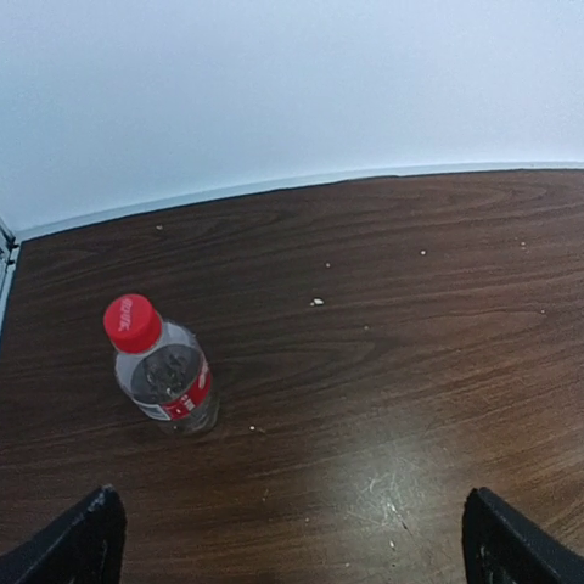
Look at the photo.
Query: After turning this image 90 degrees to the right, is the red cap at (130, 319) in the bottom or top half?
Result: top
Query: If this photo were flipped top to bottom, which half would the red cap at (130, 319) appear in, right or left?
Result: left
